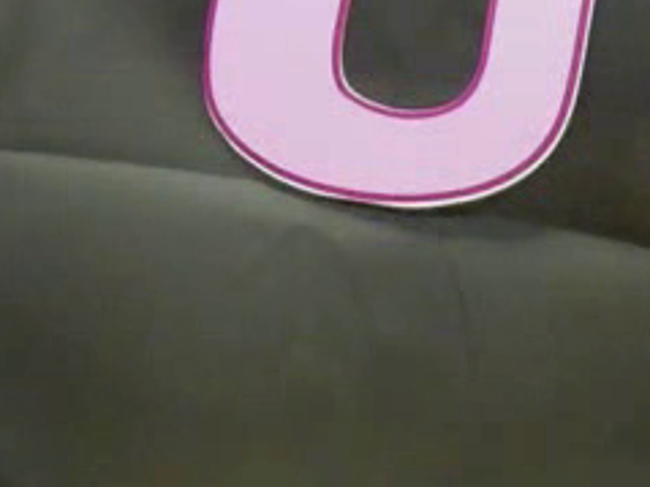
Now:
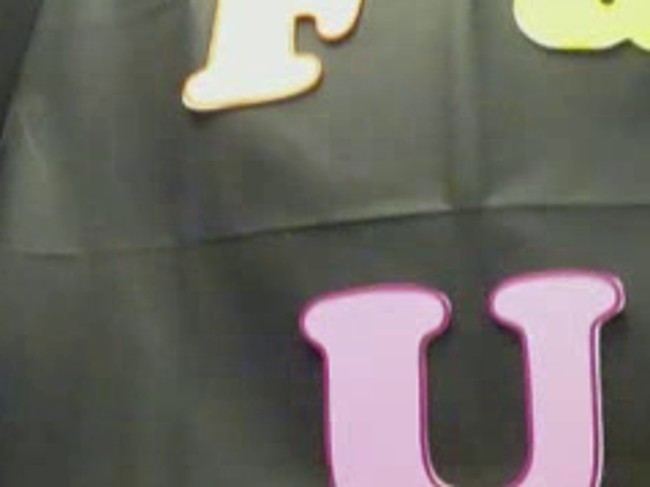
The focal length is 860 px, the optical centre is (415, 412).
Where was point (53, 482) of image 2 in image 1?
out of view
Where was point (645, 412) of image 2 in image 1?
[646, 58]
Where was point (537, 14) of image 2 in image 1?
out of view
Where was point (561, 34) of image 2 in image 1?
out of view
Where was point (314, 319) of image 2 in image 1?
out of view
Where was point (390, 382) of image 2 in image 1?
out of view
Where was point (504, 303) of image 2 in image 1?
out of view
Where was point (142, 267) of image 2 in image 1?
out of view
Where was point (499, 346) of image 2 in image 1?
out of view
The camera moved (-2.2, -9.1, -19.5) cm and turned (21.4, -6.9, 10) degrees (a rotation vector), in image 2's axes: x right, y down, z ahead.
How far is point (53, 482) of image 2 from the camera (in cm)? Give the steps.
Match in image 1: out of view, so can't triangulate
Depth ≈ 85.3 cm
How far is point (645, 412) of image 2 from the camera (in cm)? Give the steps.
Match in image 1: (646, 58)
Lens distortion: too large to triangulate
Depth ≈ 74.4 cm
